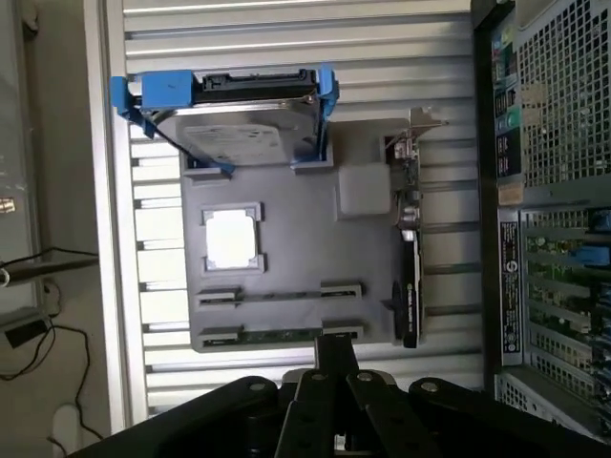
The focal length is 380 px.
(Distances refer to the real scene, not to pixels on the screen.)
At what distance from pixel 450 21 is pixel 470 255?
22.3 cm

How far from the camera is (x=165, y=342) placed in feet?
1.178

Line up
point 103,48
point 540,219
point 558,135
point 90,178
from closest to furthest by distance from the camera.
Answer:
1. point 558,135
2. point 540,219
3. point 103,48
4. point 90,178

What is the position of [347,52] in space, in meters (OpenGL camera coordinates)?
(0.040, 0.172, -0.356)

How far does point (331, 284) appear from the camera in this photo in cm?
34.8

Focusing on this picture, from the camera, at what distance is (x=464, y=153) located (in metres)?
0.354

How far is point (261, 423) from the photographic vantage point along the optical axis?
0.313 ft

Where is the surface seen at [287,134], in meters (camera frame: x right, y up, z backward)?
(-0.011, 0.067, -0.252)

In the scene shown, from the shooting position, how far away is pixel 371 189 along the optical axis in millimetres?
210

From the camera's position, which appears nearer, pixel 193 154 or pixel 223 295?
pixel 193 154

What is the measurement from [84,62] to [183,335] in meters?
1.208

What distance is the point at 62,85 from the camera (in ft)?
3.903

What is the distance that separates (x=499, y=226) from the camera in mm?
336

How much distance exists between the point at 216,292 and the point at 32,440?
1.425 metres

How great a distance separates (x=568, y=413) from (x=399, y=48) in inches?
12.99

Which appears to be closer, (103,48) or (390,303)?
(390,303)

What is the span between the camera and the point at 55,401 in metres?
1.266

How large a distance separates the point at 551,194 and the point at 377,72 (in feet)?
0.615

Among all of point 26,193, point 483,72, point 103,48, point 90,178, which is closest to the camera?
point 483,72

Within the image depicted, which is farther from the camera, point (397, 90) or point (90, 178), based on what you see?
point (90, 178)

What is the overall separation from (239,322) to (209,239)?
82 mm

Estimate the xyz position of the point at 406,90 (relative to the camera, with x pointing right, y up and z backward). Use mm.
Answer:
(96, 136, -354)

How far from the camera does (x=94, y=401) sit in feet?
4.131
